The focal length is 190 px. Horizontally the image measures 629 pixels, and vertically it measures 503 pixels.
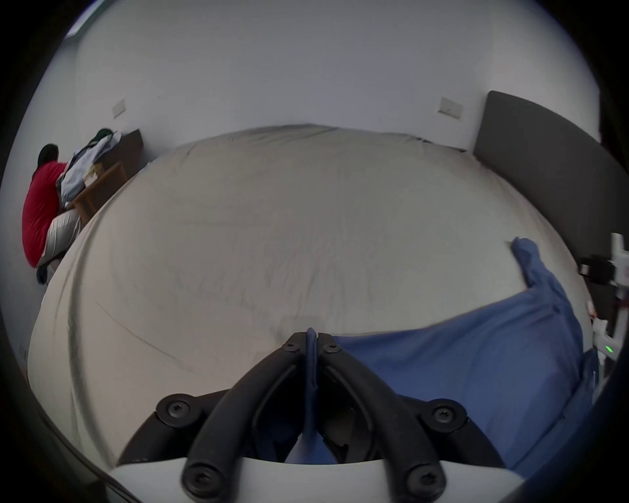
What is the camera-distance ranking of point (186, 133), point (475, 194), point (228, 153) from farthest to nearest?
point (186, 133) → point (228, 153) → point (475, 194)

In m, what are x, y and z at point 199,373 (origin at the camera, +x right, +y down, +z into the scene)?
(-0.118, 0.124, 0.141)

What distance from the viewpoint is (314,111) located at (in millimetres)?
808

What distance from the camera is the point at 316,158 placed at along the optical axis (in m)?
0.504

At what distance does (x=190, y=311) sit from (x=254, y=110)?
3.452ft

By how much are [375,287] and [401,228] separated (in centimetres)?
13.2

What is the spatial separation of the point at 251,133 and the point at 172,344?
984 mm

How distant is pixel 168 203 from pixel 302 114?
2.705 feet

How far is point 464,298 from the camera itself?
19.8 centimetres

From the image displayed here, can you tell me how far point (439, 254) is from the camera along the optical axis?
25.0cm

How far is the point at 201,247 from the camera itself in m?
0.259

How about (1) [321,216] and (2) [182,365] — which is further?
(1) [321,216]

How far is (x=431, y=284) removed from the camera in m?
0.216

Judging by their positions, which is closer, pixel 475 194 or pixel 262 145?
pixel 475 194

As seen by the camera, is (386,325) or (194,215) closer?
(386,325)

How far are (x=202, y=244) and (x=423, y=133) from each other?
4.007ft

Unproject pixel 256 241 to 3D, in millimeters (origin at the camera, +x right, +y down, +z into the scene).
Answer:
(-87, -16, 267)

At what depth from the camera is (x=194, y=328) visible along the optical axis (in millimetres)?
173

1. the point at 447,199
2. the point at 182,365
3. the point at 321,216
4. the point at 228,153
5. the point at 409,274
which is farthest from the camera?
the point at 228,153

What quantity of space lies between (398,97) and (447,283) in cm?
104.1

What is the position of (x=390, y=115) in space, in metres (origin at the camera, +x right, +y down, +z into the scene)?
(0.420, -0.758, 0.792)

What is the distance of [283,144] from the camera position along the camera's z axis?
2.020 ft

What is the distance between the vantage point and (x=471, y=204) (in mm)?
371
